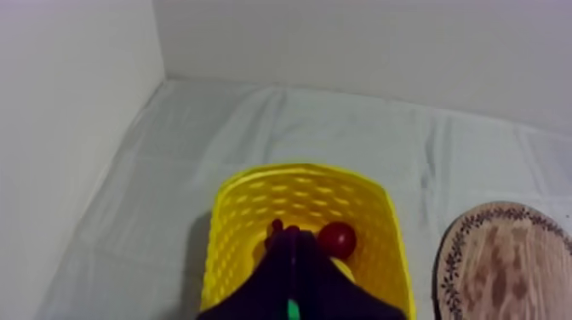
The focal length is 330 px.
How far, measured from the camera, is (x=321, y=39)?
1.903 feet

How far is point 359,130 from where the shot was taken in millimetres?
568

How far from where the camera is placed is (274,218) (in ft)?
1.378

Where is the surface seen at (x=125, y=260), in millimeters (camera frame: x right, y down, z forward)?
(-217, 131, 395)

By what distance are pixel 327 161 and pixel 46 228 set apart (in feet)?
1.426

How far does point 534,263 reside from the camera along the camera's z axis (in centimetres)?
38.0

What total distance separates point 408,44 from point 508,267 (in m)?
0.420

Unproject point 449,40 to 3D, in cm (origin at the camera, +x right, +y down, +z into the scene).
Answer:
(30.4, -22.8, 52.8)

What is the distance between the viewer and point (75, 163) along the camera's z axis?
0.419 metres

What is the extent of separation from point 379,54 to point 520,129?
366 millimetres

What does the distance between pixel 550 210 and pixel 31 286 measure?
2.709 feet

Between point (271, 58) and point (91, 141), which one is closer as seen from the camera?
point (91, 141)

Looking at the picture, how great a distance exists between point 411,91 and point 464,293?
1.330 ft

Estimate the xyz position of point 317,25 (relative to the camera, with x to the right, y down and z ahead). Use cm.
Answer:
(5.8, -25.0, 56.2)

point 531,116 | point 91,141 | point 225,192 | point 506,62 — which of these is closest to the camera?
point 225,192

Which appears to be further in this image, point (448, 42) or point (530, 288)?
point (448, 42)

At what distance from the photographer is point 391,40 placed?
0.554 meters

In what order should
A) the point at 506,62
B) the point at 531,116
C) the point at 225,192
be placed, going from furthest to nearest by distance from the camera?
the point at 531,116 → the point at 506,62 → the point at 225,192

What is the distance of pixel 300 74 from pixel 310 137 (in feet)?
0.511

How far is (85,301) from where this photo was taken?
0.349 meters

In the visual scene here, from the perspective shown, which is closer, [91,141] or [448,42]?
[91,141]

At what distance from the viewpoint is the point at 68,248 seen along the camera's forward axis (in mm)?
397

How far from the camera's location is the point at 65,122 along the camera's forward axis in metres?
0.385
